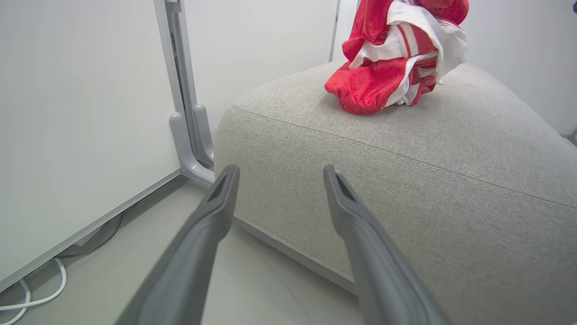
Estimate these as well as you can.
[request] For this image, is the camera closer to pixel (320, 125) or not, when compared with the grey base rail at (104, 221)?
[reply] yes
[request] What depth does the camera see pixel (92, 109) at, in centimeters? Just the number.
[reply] 40.2
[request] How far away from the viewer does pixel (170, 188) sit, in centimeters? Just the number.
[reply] 67.4
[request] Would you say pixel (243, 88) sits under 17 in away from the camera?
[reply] no
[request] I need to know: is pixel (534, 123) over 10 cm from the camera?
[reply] yes
